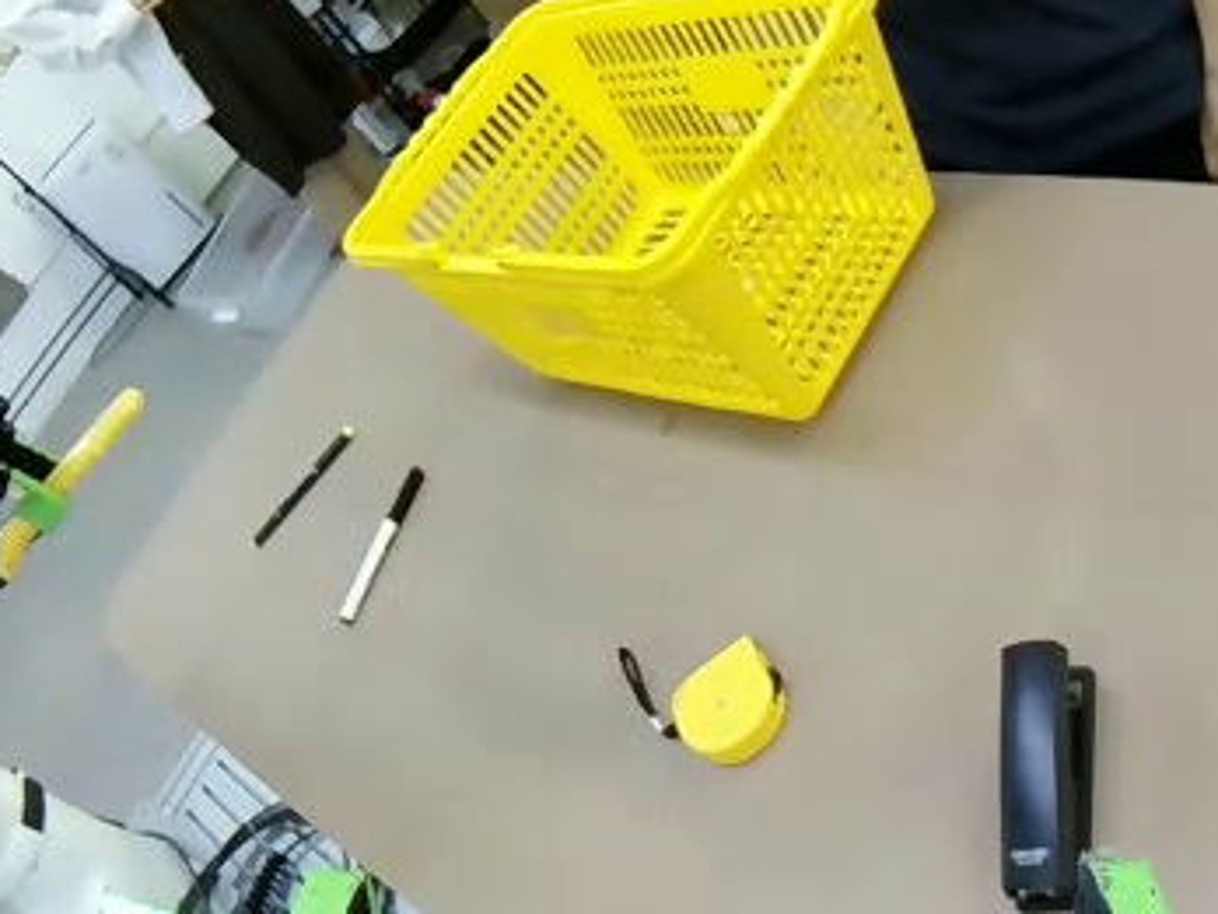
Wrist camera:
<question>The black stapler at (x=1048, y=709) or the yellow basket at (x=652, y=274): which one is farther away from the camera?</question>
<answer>The yellow basket</answer>
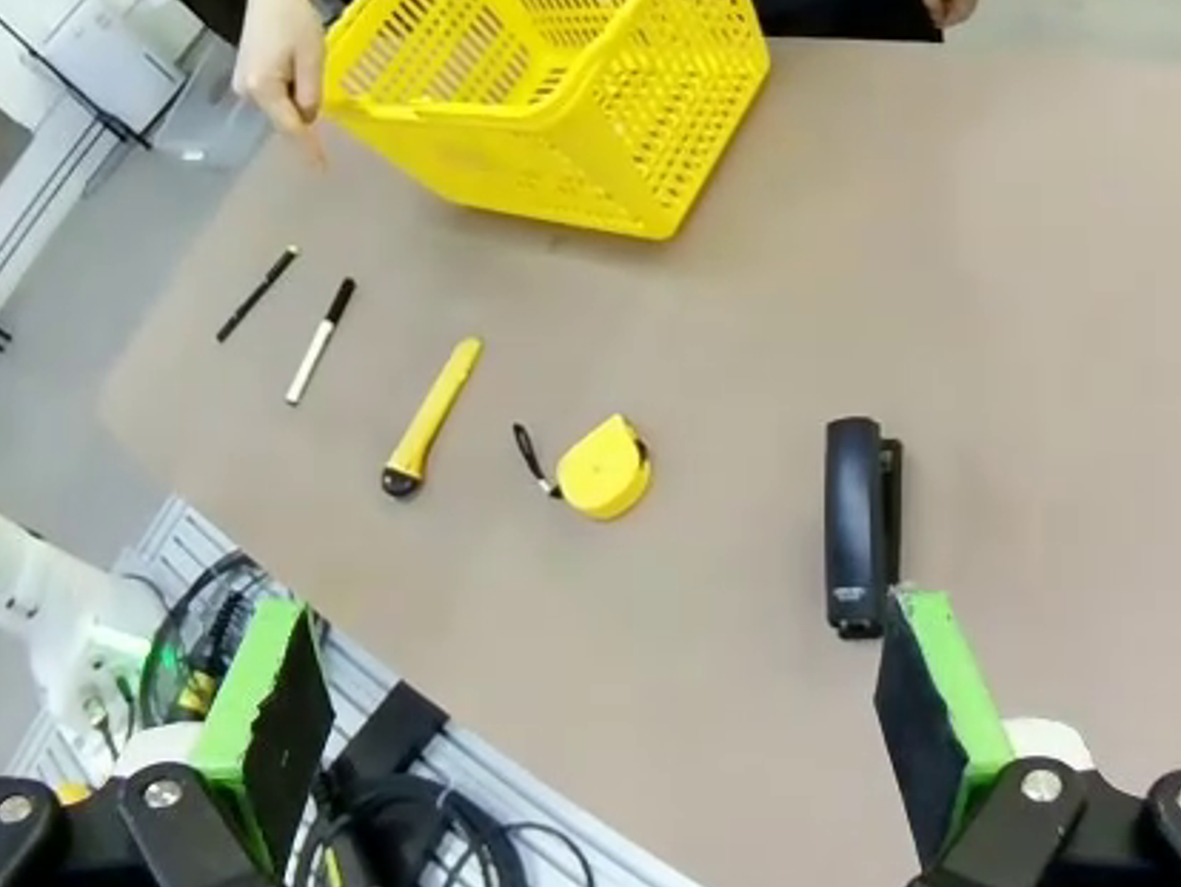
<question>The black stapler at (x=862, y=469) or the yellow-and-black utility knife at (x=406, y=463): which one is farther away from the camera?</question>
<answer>The yellow-and-black utility knife</answer>
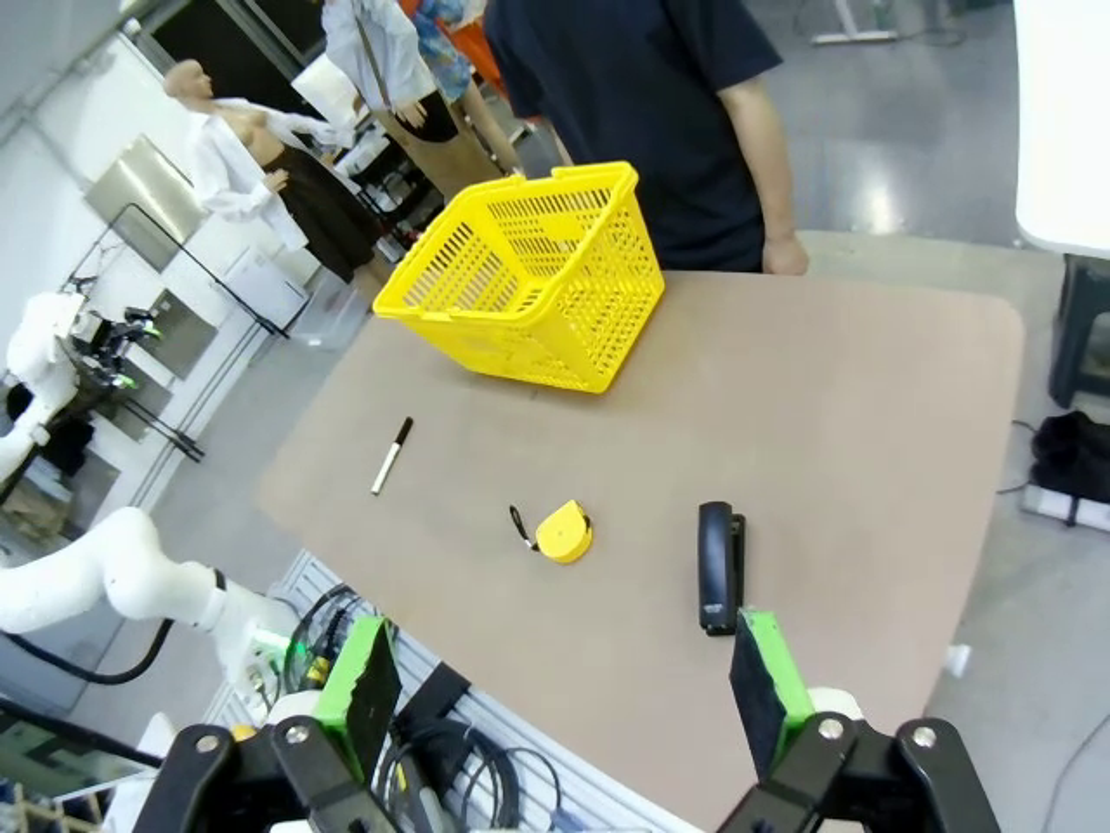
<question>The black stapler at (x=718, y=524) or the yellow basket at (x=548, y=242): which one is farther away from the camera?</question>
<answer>The yellow basket</answer>
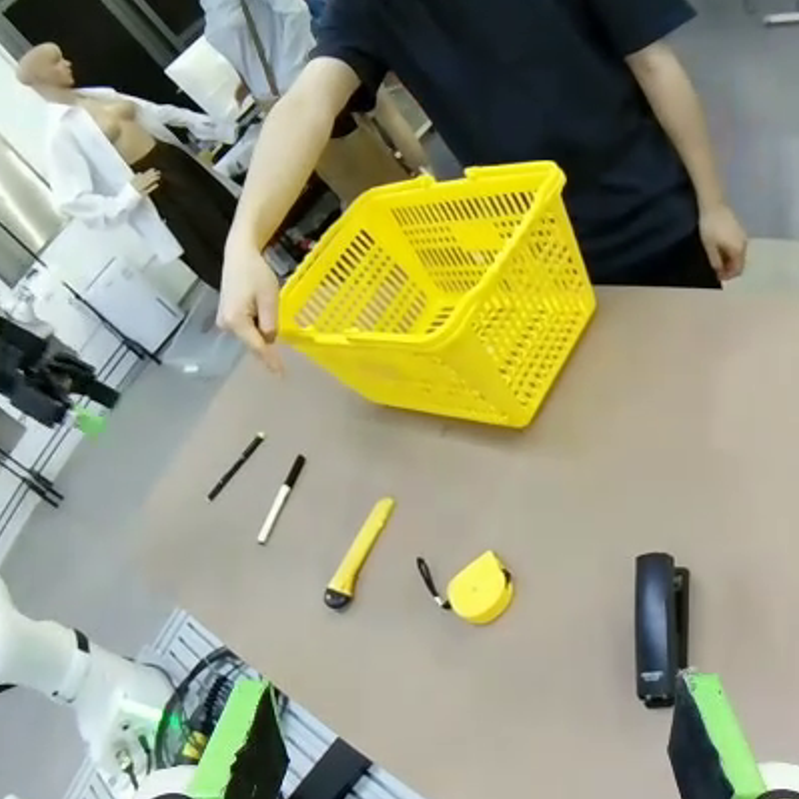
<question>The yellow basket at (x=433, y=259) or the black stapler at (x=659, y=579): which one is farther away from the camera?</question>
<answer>The yellow basket</answer>
